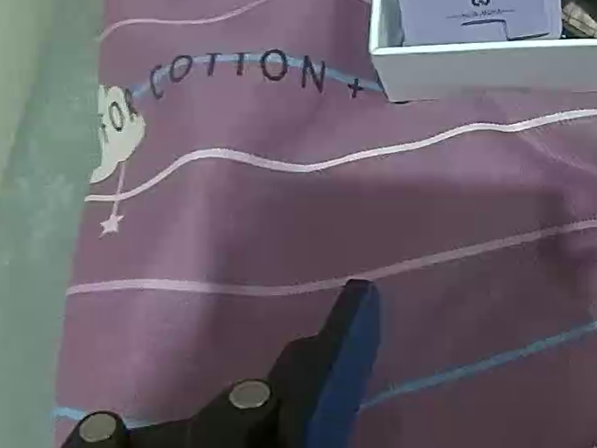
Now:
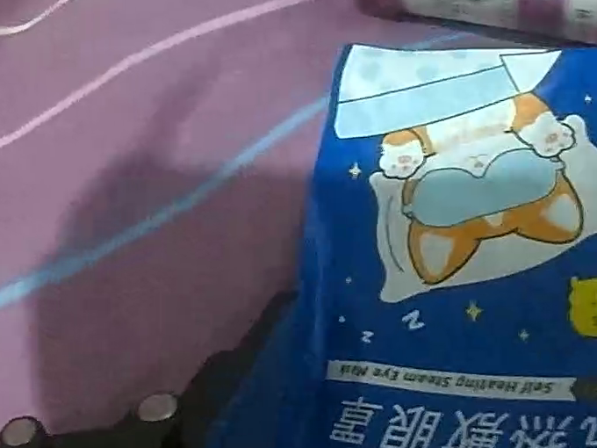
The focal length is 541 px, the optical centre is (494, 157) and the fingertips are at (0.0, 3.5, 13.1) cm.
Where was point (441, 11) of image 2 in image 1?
out of view
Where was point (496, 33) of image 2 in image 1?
out of view
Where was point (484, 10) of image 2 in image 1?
out of view
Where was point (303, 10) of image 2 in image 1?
[562, 240]
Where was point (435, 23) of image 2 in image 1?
out of view
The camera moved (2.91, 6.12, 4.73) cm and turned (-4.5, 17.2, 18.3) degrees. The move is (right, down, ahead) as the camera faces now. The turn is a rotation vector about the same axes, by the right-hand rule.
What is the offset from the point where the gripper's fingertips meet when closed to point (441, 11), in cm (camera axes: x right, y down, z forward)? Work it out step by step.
Match in image 1: out of view, so can't triangulate
Estimated depth ≈ 15.3 cm
Right of the camera = (x − centre x) × depth ÷ focal length = (441 − 494) × 15.3 ÷ 541 = -1.5 cm
Down from the camera = (y − centre y) × depth ÷ focal length = (11 − 157) × 15.3 ÷ 541 = -4.1 cm
From the fingertips = (right, down, depth) − fingertips = (-1.5, -4.1, 15.3) − (0.0, 3.5, 13.1) = (-1.5, -7.6, 2.2) cm
Between the fingers? no
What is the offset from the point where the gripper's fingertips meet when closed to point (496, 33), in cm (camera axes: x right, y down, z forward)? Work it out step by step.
Match in image 1: out of view, so can't triangulate
Estimated depth ≈ 15.6 cm
Right of the camera = (x − centre x) × depth ÷ focal length = (496 − 494) × 15.6 ÷ 541 = 0.1 cm
Down from the camera = (y − centre y) × depth ÷ focal length = (33 − 157) × 15.6 ÷ 541 = -3.6 cm
From the fingertips = (right, down, depth) − fingertips = (0.1, -3.6, 15.6) − (0.0, 3.5, 13.1) = (0.1, -7.1, 2.5) cm
Between the fingers? no
